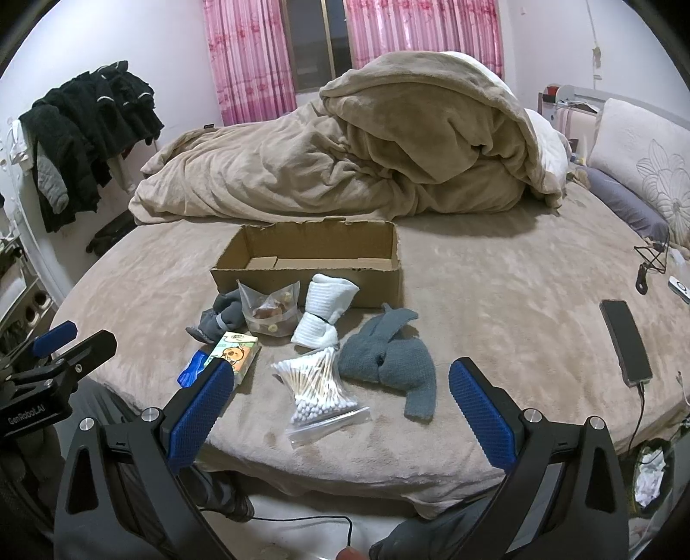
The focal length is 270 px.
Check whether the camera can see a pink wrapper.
no
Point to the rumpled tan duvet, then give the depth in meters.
(367, 151), 0.497 m
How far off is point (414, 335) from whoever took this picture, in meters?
~0.307 m
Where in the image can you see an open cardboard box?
(311, 259)
